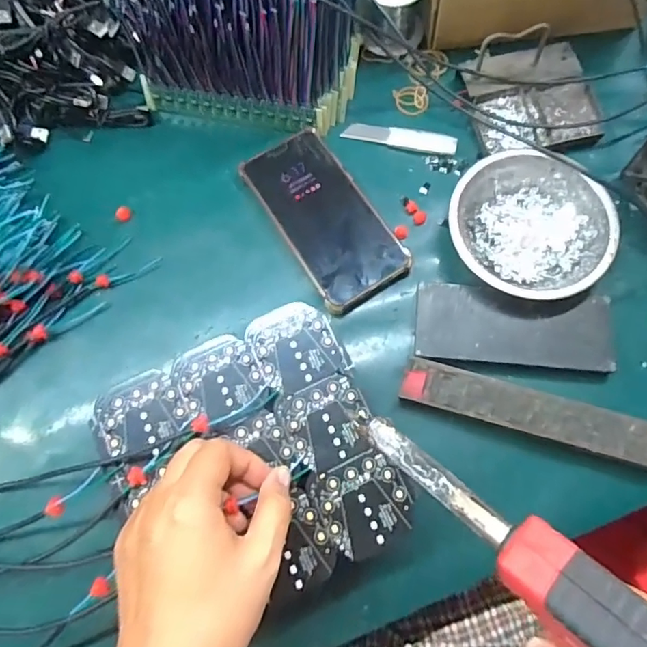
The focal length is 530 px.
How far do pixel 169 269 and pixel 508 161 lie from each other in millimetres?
299

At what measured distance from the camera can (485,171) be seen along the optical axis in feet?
1.37

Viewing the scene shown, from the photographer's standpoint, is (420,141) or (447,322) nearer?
(447,322)

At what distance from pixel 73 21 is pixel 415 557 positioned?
0.53 m

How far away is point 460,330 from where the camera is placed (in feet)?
1.31

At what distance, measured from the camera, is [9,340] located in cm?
42.5

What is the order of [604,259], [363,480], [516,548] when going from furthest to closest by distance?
1. [604,259]
2. [363,480]
3. [516,548]

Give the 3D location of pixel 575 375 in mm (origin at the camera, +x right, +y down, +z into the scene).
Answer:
(193, 38, 393)

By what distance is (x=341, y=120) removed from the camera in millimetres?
475

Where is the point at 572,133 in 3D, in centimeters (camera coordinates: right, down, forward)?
(22.5, -17.1, 44.0)

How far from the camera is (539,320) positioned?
0.40 m

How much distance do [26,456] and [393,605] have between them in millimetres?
290

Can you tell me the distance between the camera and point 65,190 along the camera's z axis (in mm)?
466

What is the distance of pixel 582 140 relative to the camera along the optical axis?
1.460 ft

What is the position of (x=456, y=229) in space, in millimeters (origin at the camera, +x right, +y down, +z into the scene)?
(104, -74, 397)

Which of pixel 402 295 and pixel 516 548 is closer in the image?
pixel 516 548

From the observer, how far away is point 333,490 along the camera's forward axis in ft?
1.14

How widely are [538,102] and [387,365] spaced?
0.922 ft

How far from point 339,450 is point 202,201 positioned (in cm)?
24.5

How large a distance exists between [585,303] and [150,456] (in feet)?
1.09

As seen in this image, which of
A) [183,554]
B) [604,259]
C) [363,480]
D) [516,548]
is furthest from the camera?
[604,259]

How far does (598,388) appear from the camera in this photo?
15.29 inches

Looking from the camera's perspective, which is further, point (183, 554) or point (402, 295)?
point (402, 295)
